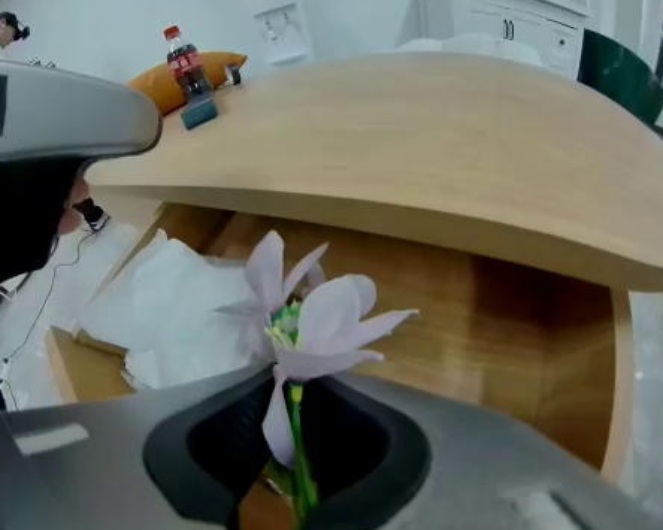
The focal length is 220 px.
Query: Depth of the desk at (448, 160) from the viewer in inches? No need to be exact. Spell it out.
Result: Three inches.
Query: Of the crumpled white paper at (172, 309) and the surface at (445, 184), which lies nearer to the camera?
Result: The surface at (445, 184).
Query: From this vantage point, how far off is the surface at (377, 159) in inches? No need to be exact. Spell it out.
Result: Three inches.
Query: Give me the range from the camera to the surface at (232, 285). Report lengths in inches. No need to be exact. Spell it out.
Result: Five inches.
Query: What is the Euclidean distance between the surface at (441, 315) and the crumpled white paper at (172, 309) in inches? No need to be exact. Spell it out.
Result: Seven inches.
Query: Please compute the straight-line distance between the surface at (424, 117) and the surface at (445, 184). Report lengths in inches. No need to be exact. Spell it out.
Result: Three inches.
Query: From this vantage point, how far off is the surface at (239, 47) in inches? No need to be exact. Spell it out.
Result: Forty-two inches.
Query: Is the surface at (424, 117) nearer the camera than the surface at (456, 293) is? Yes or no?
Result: Yes.
